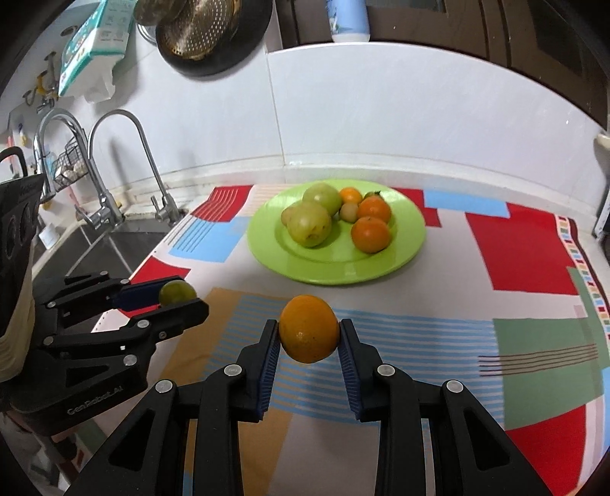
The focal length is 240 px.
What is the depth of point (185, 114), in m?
0.346
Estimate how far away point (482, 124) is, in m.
0.238
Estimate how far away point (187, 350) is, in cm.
19.0
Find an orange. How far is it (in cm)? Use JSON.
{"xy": [309, 329], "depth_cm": 10.0}
